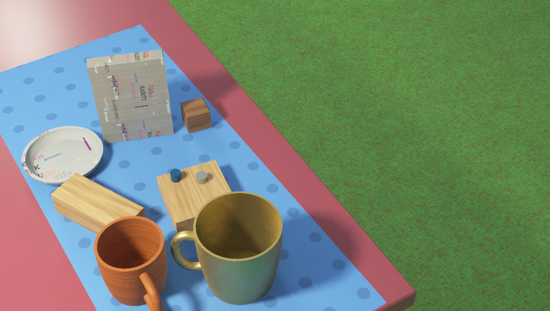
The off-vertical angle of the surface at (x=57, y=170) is 90 deg.
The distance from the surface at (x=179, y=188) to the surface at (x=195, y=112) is 13.0 cm.
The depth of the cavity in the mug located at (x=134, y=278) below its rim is 6.9 cm.
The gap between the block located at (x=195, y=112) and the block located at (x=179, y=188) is 8.1 cm.
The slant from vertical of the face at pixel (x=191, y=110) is 90 deg.
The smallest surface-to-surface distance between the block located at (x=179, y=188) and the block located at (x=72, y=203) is 2.9 cm.
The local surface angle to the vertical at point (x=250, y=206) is 2 deg.
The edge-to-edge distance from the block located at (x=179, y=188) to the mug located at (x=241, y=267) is 4.2 cm.
